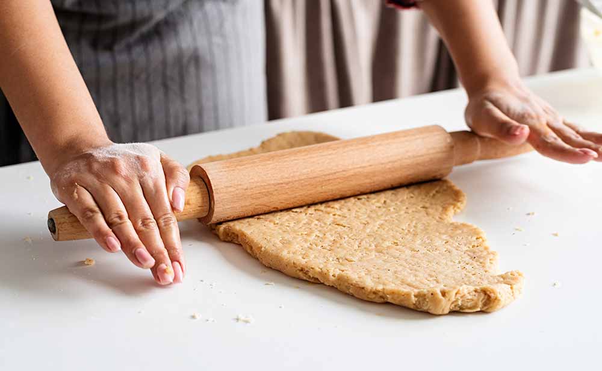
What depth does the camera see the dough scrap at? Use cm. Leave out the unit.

79.2

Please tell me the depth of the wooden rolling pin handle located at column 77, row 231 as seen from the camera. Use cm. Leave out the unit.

77.7

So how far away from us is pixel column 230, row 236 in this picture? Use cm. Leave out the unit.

82.2

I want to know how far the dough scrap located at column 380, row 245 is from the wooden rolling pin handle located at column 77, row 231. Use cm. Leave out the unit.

22.7

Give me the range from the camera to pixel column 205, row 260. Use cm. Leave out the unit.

79.7

